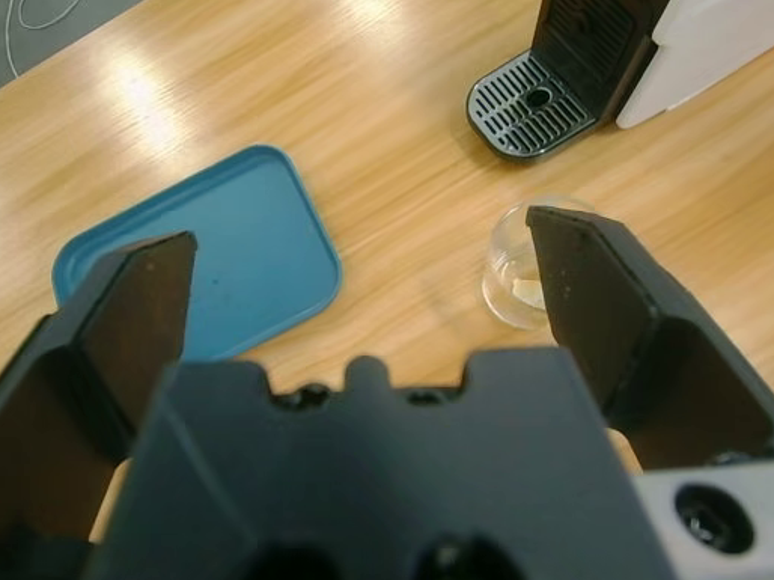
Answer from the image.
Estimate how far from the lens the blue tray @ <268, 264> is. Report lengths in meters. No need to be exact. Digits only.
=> 0.38
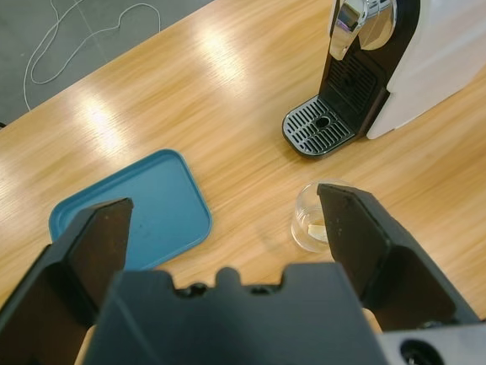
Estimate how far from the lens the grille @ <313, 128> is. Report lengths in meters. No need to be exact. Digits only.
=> 0.35
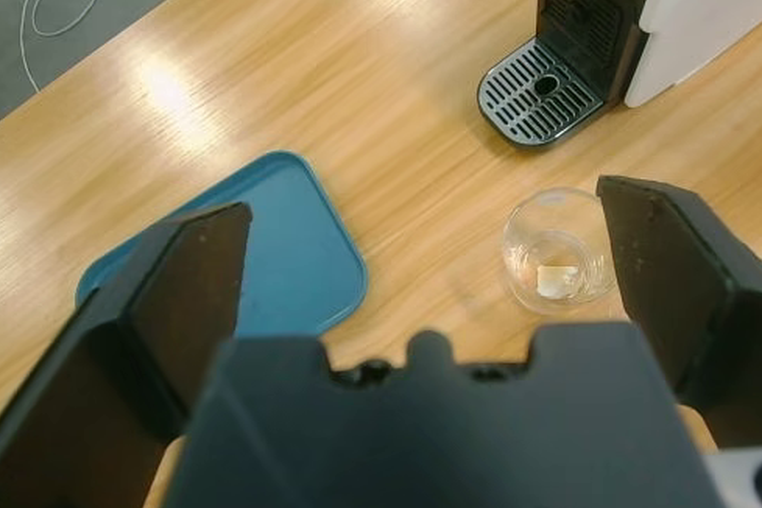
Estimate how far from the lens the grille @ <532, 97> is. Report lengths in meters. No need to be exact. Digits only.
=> 0.37
